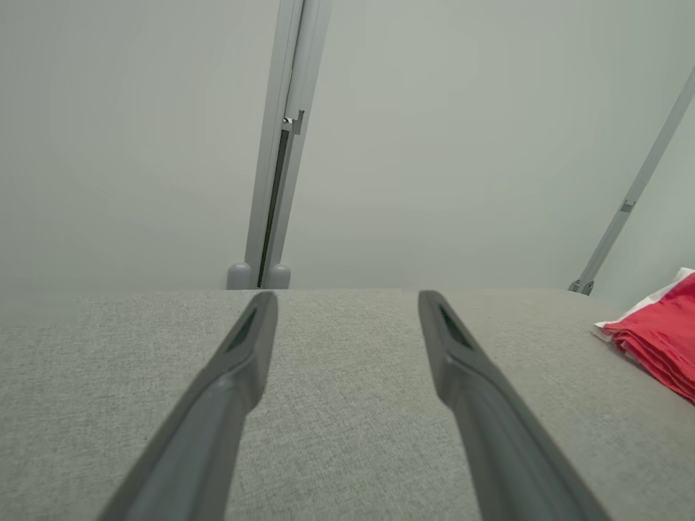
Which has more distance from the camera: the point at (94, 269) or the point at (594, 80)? the point at (594, 80)
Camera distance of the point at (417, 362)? about 250 mm
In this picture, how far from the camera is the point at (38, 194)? about 456 mm
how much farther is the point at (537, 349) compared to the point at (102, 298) about 60 mm
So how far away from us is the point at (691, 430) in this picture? about 246 mm
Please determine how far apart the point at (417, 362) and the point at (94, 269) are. about 506 mm
